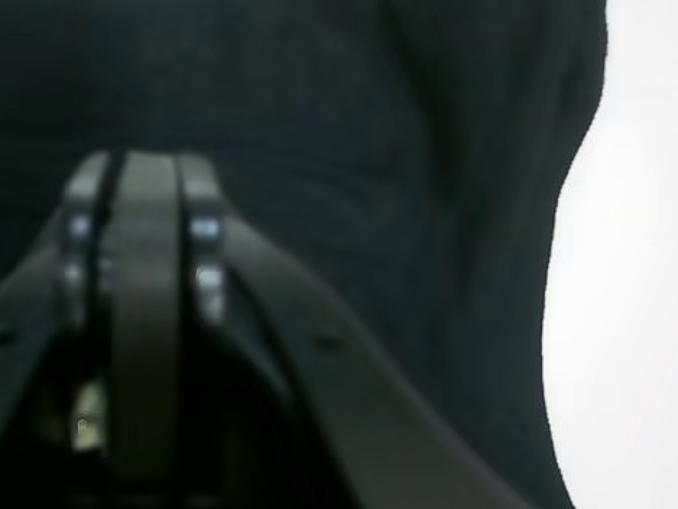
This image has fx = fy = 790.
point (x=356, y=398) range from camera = 0.078 metres
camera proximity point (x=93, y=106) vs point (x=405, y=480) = Point (x=405, y=480)
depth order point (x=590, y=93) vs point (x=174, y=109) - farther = Point (x=590, y=93)
